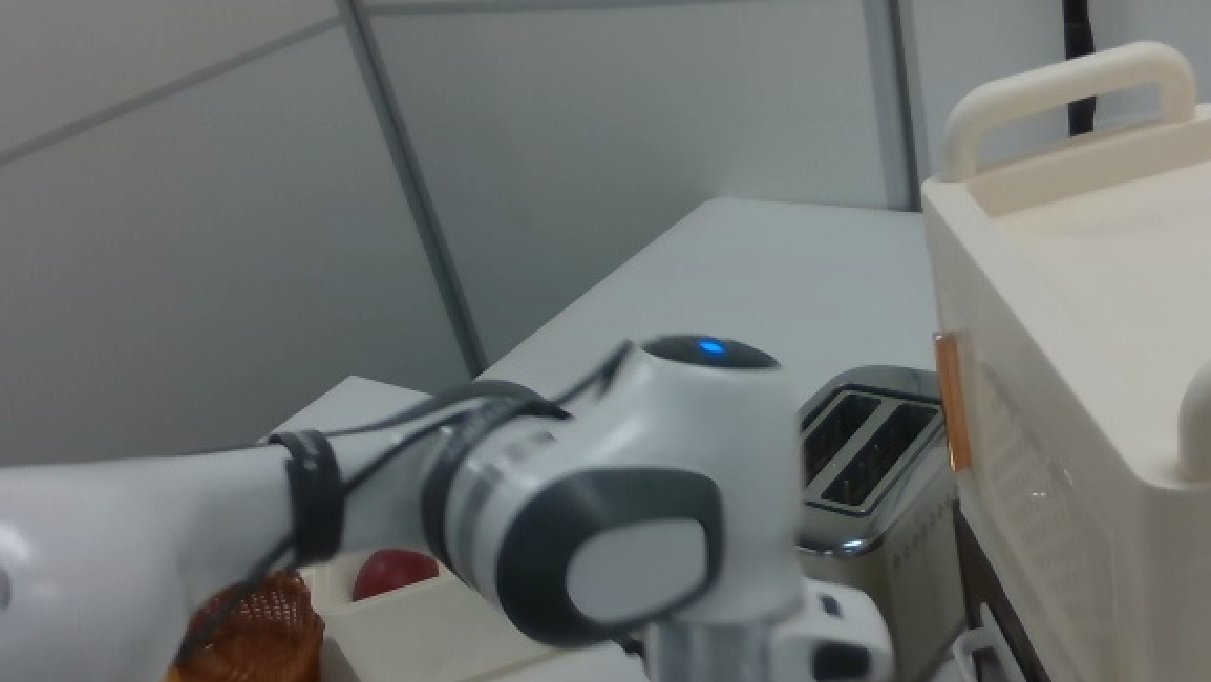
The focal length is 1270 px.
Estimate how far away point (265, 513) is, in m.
0.596
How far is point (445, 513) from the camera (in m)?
0.608
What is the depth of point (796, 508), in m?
0.629
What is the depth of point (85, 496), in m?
0.478
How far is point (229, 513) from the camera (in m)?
0.577
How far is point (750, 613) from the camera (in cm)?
62.8
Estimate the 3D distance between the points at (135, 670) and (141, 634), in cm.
1.4
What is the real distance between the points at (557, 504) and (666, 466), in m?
0.057
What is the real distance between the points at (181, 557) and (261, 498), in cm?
8.8
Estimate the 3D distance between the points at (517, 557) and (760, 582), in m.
0.133
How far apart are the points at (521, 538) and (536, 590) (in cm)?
2.4
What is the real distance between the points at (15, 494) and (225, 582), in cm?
13.5
